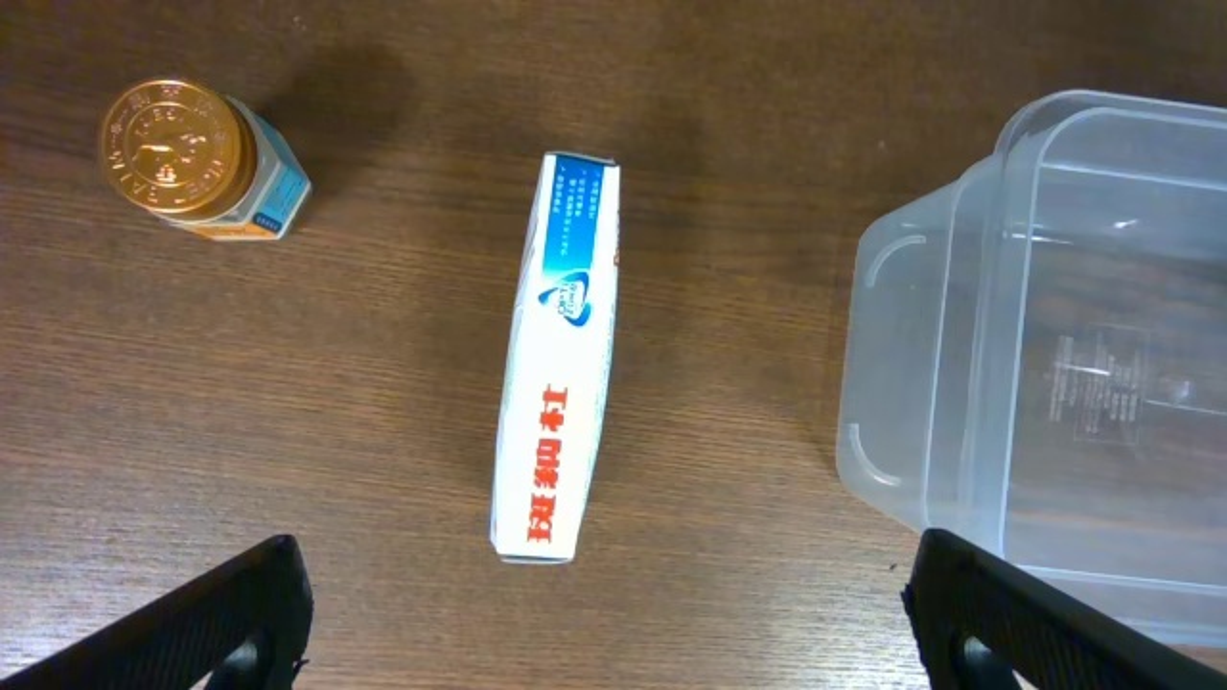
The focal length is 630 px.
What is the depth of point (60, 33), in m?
0.220
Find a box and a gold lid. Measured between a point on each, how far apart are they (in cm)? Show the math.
Box: at (560, 347), depth ≈ 18.7 cm
Gold lid: at (177, 140), depth ≈ 17.4 cm
Difference across the image ≈ 12.2 cm
Depth difference = 18.7 - 17.4 = 1.3 cm
Straight-line distance = √(difference across the image² + depth difference²) = √(12.2² + 1.3²) = 12.3 cm
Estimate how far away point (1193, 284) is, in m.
0.261
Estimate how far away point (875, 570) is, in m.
0.248
